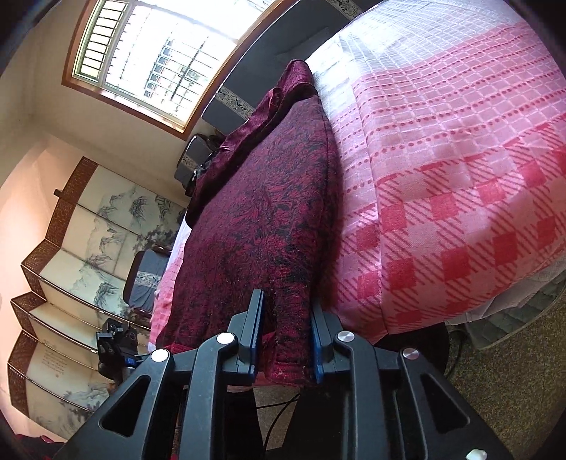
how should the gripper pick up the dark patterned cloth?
pinch a fold and lift gently
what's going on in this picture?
a black gripper is at the edge of a bed with a pink and white checked cover, holding or touching a dark maroon patterned cloth, with a window and a folding screen in the background.
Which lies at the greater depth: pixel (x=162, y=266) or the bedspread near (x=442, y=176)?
pixel (x=162, y=266)
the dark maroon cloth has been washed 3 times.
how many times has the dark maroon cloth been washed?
3 times
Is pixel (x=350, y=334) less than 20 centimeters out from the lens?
yes
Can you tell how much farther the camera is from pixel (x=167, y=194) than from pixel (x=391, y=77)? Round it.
about 199 centimeters
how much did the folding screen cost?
can't tell from the photo
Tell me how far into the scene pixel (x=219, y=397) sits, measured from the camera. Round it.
about 5 centimeters
